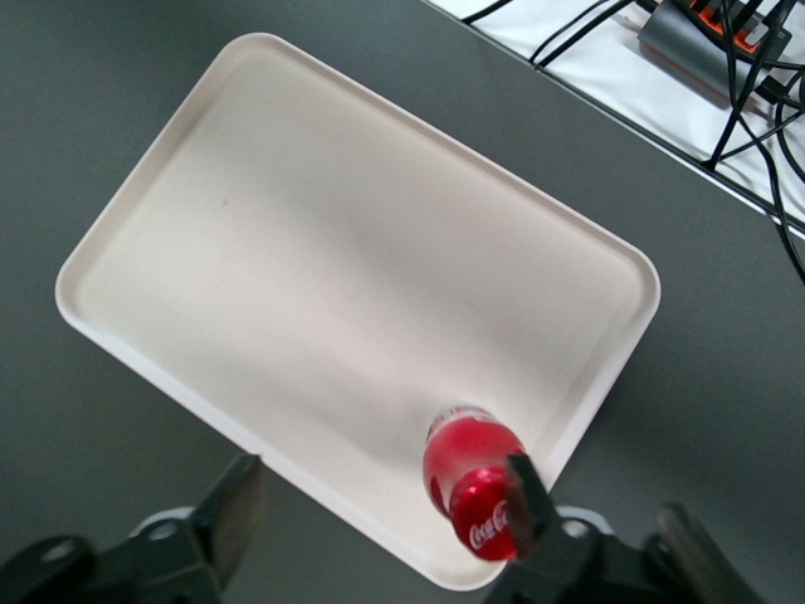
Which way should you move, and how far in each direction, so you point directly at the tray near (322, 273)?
Left: 5.4 cm / up: 4.8 cm.
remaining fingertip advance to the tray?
21.0 cm.
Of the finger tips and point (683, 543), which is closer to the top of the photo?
The finger tips.
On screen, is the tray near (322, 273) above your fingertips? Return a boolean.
True.
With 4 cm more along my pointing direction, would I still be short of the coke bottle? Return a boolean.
True
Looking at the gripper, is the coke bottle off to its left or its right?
Right.
